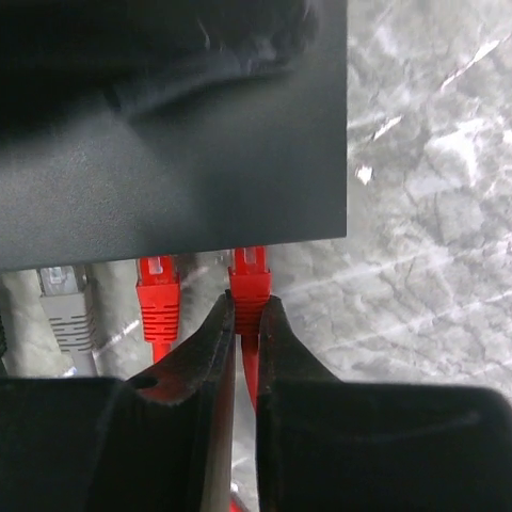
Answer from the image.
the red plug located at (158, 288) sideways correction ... 2.8 cm left.
